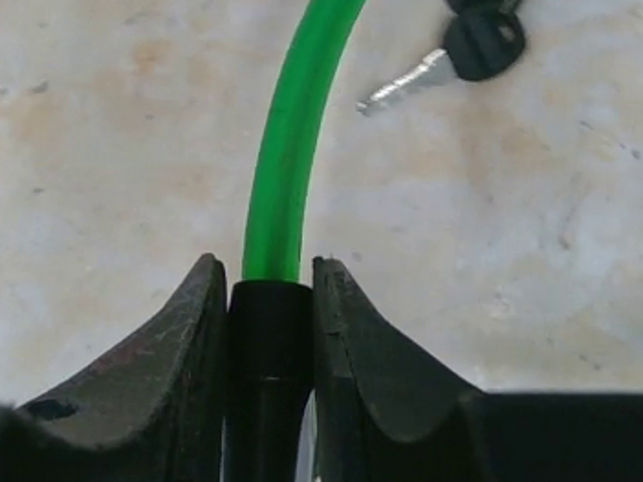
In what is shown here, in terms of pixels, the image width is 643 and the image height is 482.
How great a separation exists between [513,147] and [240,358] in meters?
0.19

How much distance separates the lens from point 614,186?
256mm

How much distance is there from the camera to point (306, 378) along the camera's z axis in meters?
0.09

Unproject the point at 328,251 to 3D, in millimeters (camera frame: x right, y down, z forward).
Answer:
(2, 4, 257)

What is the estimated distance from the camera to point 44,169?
0.26 metres

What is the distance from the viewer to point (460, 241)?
257mm

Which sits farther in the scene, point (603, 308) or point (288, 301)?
point (603, 308)

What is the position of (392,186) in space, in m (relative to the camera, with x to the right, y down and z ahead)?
(0.025, -0.020, 0.256)

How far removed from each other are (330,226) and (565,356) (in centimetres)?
9.4

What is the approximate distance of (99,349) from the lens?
10.20 inches

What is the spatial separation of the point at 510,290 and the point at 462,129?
59 mm

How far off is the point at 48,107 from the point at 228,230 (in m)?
0.08

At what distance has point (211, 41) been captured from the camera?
0.836ft

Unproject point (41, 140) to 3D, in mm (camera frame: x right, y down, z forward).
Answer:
(-103, -37, 256)

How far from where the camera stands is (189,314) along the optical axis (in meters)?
0.11

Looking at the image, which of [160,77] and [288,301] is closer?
[288,301]

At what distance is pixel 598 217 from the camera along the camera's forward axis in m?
0.26

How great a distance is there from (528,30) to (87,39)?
0.526 ft

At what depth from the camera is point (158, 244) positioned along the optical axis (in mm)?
258

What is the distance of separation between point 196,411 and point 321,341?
2.8 centimetres

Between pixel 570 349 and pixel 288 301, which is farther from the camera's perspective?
pixel 570 349
